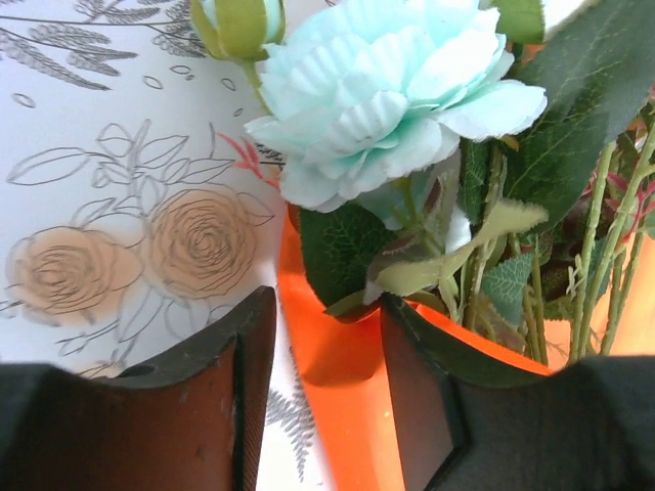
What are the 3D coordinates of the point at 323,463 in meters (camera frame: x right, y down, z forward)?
(0.000, 0.096, 0.176)

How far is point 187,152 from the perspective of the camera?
0.132 meters

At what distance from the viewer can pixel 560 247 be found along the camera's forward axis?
0.542 ft

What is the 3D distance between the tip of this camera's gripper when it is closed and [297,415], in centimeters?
5.5

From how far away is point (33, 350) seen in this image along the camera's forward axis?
115 millimetres

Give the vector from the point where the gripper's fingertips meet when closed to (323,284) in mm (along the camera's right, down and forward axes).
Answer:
(-1, -6, -16)

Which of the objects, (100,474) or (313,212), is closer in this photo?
(100,474)

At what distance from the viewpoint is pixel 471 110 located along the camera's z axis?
9.6 centimetres

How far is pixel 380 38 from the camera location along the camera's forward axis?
9.5 centimetres

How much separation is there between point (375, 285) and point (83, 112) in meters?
0.102

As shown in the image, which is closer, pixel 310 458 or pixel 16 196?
pixel 16 196

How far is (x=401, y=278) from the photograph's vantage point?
12.8 cm

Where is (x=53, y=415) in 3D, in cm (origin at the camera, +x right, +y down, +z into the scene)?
(-2.5, 1.5, 3.6)

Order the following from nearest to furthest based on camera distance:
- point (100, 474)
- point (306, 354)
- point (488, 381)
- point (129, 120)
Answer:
1. point (100, 474)
2. point (488, 381)
3. point (129, 120)
4. point (306, 354)

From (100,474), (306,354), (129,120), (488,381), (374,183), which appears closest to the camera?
(100,474)

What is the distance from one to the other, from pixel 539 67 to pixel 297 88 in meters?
0.069

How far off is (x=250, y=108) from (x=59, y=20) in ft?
0.191

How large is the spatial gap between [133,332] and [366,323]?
0.080m

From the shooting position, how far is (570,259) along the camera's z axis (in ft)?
0.543

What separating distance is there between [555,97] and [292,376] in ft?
0.436

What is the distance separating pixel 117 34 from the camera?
4.63 inches

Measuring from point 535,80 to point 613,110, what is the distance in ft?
0.077

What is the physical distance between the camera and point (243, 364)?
0.095 metres

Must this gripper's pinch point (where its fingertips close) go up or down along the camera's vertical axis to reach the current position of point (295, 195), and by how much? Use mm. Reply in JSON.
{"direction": "up", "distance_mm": 33}

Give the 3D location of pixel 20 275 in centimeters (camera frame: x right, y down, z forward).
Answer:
(-8.5, 0.8, 11.1)

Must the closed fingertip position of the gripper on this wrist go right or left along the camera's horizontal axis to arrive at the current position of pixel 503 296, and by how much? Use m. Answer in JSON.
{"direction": "right", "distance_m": 0.064}
